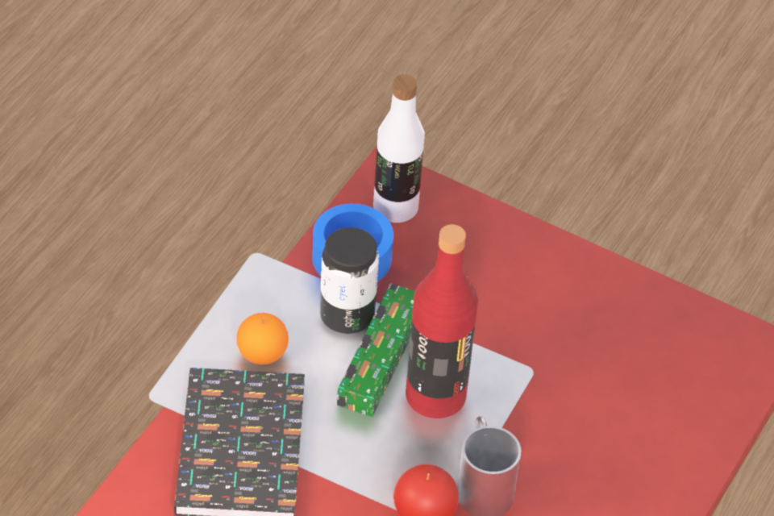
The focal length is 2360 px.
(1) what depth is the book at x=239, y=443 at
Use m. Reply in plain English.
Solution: I'd estimate 2.84 metres.
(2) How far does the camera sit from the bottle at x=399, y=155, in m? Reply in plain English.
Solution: Estimated at 3.01 metres.
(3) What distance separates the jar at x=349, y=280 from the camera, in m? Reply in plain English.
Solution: 2.90 metres or so.
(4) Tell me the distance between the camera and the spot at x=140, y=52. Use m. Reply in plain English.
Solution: The spot at x=140, y=52 sits about 4.56 metres away.
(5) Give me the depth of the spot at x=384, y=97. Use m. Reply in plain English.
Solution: Approximately 4.51 metres.
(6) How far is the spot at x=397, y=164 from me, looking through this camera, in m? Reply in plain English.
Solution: 3.03 metres or so.
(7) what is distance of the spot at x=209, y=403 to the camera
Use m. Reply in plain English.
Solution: That's 2.88 metres.
